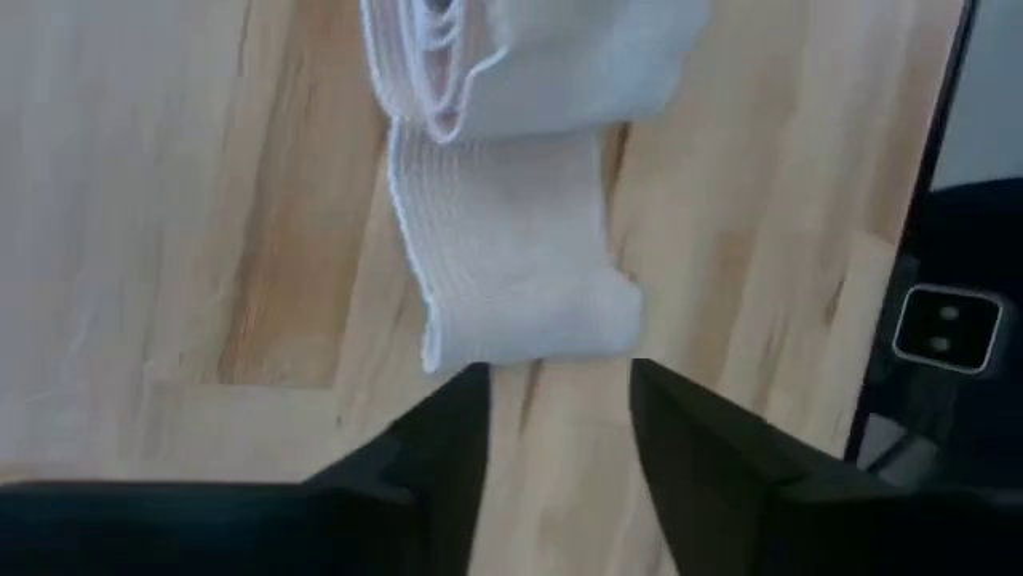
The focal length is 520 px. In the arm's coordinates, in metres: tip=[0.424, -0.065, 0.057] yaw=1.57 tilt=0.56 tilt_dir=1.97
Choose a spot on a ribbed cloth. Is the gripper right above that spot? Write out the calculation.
Ribbed cloth: at (517, 303)
Where the gripper would land: (444, 326)
Offset right in the image: about 0.026 m
Offset up in the image: about 0.006 m
Image right, in the arm's axes = (cos(yaw), sin(yaw)) = (cos(1.57), sin(1.57)) = (0.001, 1.000)
Image up, in the arm's axes = (-sin(yaw), cos(yaw)) = (-1.000, 0.001)
Move = offset right * image right + offset up * image up = 0.026 * (0.001, 1.000) + 0.006 * (-1.000, 0.001) = (-0.006, 0.026) m
Target = tip + move = (0.424, -0.065) + (-0.006, 0.026) = (0.418, -0.039) m
Length of the move = sqrt((-0.006)^2 + 0.026^2) = 0.027 m
Lined up (within 0.02 m)? 0.027 >= 0.02, so no
